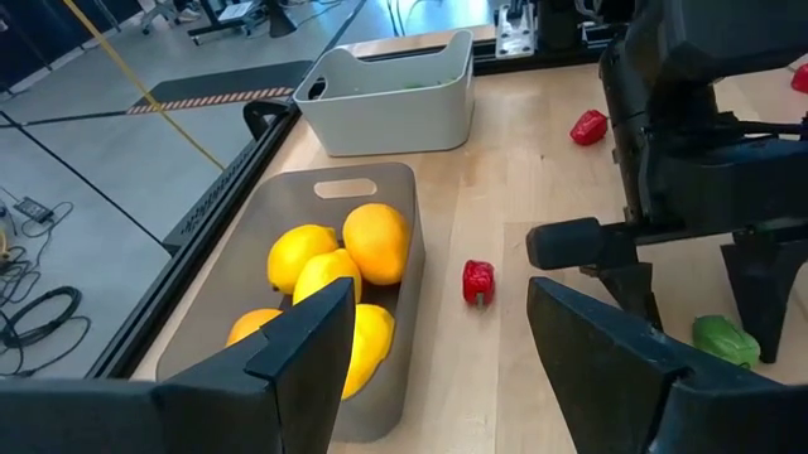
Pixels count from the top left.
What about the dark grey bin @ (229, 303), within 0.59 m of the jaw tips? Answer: yep
